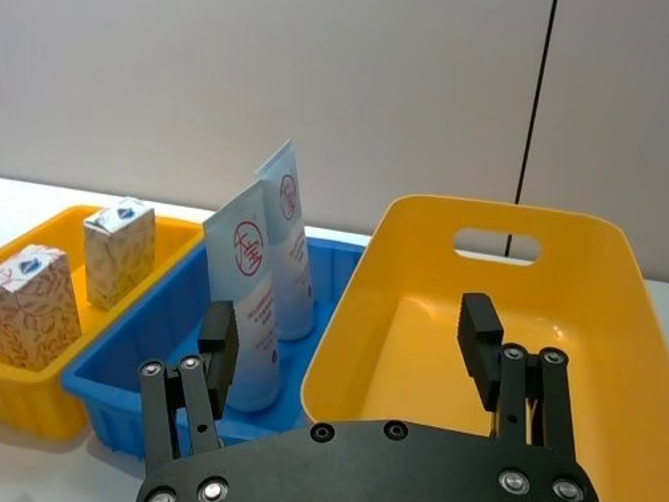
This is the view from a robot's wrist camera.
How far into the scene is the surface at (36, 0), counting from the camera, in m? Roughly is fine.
0.61 m
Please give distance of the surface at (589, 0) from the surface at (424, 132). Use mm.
184 mm
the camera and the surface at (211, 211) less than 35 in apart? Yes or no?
yes
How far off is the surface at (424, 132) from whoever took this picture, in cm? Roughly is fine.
54 cm
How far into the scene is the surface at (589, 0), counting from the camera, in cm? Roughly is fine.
43 cm
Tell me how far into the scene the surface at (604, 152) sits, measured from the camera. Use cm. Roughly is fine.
49 cm
